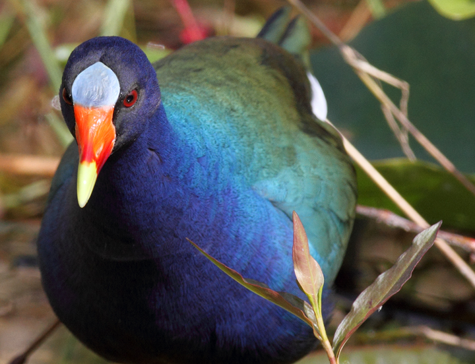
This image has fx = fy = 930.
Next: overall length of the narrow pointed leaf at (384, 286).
0.050 m
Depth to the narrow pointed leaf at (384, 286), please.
0.277 m
